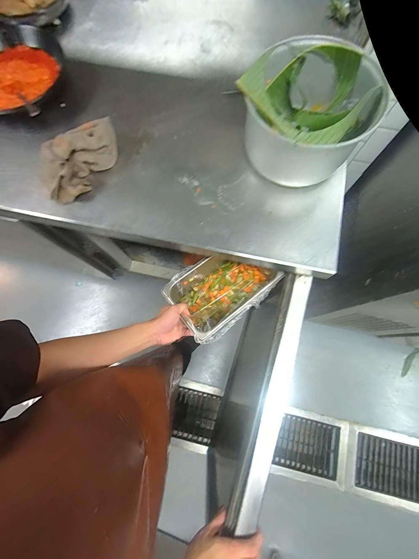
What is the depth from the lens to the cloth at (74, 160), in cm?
48.4
